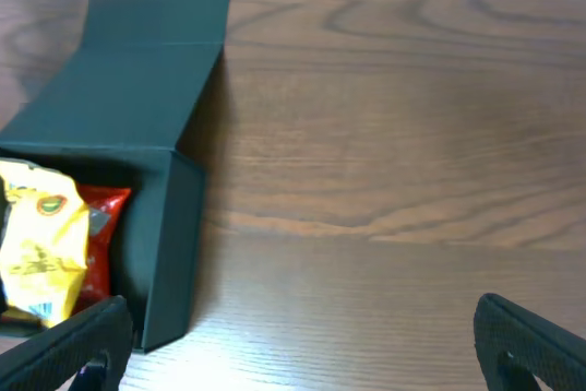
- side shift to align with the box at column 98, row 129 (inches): left by 7.9
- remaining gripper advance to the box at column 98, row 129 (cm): 27.3
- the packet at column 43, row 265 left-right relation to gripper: left
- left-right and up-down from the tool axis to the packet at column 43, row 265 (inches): left by 9.6, then down by 5.2
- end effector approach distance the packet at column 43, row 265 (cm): 20.2
